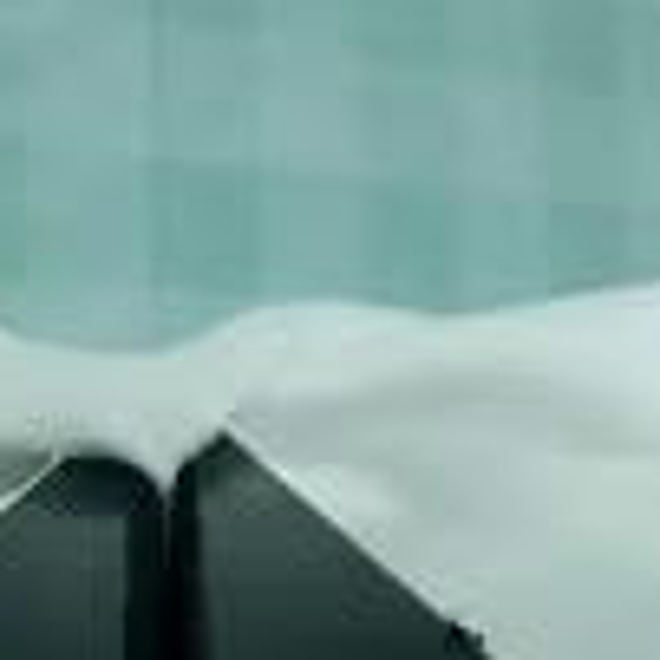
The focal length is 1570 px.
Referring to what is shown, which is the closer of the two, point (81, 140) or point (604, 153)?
point (81, 140)

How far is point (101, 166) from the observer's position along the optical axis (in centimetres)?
42.6

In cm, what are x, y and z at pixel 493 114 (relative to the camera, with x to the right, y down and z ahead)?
(5.3, -7.1, 51.7)

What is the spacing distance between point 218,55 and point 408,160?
0.243 feet

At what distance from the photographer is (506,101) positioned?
1.711 ft

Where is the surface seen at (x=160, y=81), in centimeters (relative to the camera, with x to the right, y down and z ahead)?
(-4.8, -7.0, 44.0)

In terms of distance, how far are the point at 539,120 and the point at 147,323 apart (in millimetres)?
171

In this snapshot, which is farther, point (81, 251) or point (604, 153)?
point (604, 153)

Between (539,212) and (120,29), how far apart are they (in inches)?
6.39

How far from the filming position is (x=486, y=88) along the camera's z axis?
51.7 cm

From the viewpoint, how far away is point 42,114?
1.367 feet

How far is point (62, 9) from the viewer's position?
42.4cm

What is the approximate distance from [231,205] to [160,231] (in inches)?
1.03

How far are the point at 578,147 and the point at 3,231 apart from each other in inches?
8.62

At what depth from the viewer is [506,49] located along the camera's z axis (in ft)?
1.721

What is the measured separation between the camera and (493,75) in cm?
51.9

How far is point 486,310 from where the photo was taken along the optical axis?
1.659 ft

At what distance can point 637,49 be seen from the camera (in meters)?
0.563

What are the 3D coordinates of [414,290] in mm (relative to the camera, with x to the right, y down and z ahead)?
(26, -12, 489)
